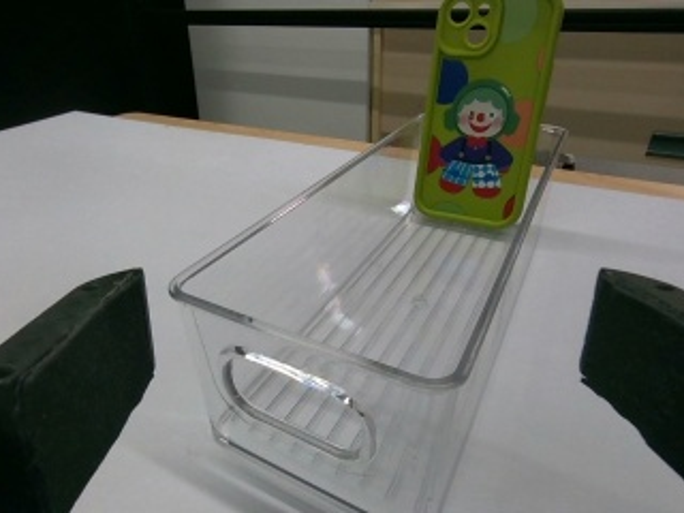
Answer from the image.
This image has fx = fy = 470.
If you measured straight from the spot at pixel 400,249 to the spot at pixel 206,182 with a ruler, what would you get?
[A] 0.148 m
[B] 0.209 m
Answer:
[B] 0.209 m
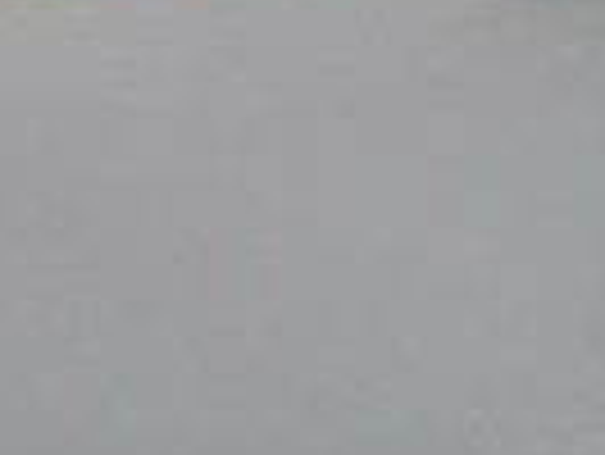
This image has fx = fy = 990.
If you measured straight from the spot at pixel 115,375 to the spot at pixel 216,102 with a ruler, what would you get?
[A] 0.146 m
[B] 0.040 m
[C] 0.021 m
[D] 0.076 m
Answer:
[A] 0.146 m
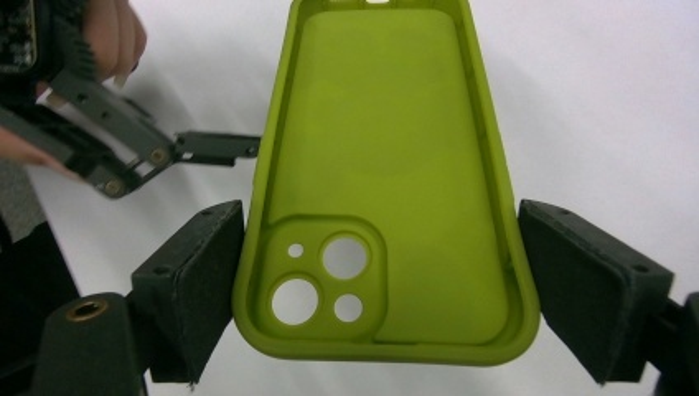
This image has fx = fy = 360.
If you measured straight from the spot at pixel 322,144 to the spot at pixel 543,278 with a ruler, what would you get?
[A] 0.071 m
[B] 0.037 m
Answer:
[A] 0.071 m
